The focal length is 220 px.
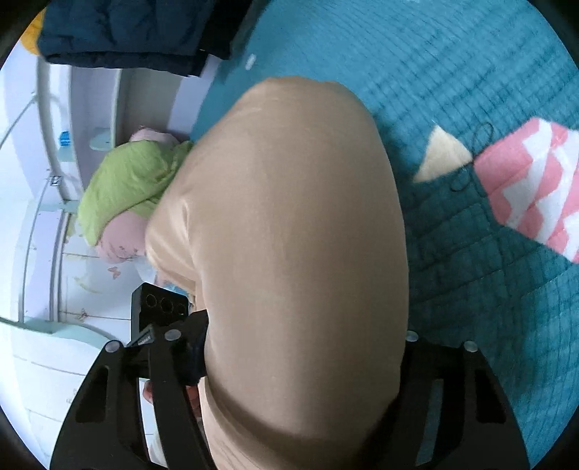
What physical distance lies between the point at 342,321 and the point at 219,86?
0.790 meters

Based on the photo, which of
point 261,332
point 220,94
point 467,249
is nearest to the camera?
point 261,332

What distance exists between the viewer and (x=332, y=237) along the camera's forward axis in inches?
2.69

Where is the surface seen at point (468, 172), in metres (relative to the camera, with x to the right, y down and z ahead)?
(0.098, -0.034, 0.089)

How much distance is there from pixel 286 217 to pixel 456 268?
0.097 m

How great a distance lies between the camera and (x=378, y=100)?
138mm

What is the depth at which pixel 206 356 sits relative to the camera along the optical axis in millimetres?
73

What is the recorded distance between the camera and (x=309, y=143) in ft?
0.253

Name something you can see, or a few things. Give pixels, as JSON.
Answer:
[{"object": "bedspread", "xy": [470, 72]}, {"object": "jacket", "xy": [126, 32]}]

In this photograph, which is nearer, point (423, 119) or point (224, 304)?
point (224, 304)

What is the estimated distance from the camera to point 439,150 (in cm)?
10.4

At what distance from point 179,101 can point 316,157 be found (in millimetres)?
1040

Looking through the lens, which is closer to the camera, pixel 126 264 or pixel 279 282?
pixel 279 282

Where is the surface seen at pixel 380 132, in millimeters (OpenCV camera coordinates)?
(66, -74, 139)

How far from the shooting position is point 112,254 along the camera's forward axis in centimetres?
75.0

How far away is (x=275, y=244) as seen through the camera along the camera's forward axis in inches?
2.72

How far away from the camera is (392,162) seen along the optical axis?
134 mm

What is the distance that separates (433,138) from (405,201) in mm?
45
